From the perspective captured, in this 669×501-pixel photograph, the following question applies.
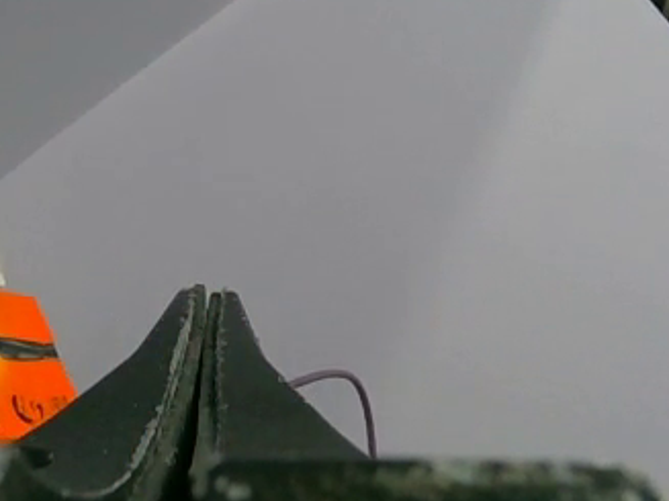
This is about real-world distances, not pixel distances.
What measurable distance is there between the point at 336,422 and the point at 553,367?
0.829ft

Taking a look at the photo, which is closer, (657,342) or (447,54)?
(657,342)

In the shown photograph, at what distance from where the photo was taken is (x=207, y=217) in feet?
3.41

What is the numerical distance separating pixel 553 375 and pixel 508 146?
26.2 centimetres

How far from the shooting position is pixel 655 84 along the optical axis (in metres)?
0.93

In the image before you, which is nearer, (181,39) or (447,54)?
(447,54)

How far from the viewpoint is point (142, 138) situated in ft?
3.53

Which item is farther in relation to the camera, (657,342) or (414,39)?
(414,39)

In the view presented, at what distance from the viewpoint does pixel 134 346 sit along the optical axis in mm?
1044

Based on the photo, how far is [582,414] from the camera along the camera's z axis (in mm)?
902

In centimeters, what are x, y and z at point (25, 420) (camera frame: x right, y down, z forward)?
(-17.1, 9.4, 43.3)

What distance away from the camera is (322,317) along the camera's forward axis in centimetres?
98.5

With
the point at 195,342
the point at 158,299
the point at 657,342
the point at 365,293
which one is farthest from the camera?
the point at 158,299

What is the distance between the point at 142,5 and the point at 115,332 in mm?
425

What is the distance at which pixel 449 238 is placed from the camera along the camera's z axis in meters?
0.96

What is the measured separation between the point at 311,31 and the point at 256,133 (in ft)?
0.49

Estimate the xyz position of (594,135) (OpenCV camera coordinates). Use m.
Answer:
(0.289, -0.130, 0.936)

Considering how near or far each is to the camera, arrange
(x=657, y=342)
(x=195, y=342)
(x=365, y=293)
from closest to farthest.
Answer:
(x=195, y=342) < (x=657, y=342) < (x=365, y=293)

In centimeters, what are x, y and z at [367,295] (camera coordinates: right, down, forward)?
(3.7, 5.3, 97.5)

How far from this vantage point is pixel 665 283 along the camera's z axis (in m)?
0.90

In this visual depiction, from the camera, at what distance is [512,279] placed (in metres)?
0.94

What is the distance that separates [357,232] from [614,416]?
345mm

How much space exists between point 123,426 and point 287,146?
0.95 metres
